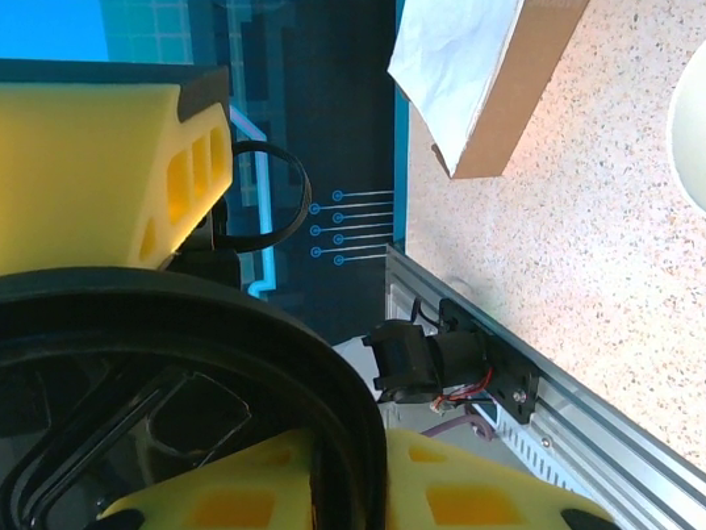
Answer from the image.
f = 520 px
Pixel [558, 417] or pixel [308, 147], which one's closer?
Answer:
pixel [558, 417]
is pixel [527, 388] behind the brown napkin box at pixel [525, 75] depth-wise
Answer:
yes
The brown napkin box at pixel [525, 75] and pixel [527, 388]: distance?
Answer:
301mm
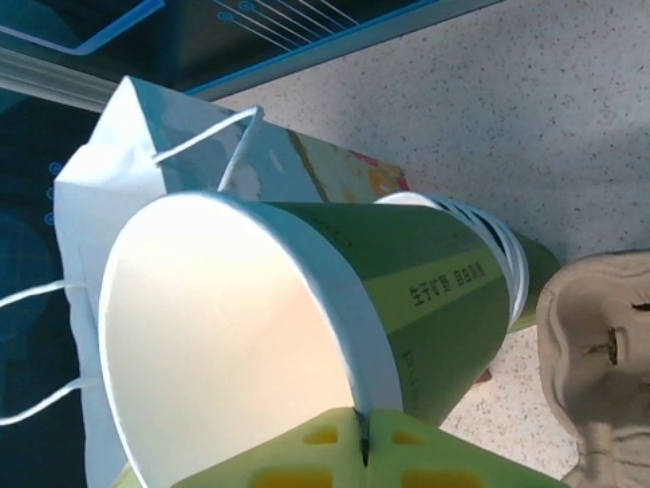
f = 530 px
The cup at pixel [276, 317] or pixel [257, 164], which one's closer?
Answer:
the cup at pixel [276, 317]
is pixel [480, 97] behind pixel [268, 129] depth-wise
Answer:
yes
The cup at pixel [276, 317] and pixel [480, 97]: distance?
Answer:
348mm
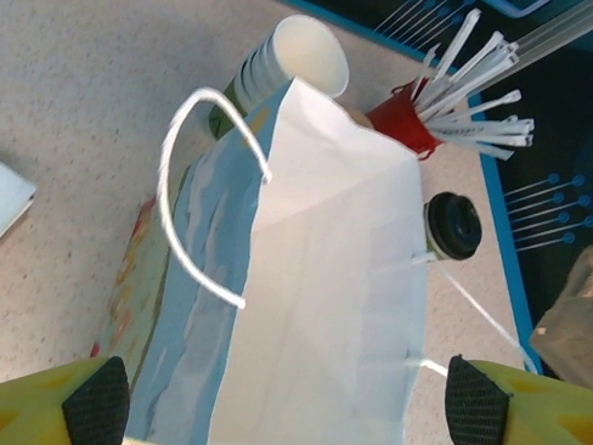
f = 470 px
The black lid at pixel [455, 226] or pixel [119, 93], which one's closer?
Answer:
pixel [119, 93]
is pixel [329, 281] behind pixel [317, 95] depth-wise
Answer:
yes
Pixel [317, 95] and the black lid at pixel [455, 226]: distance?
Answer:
354mm
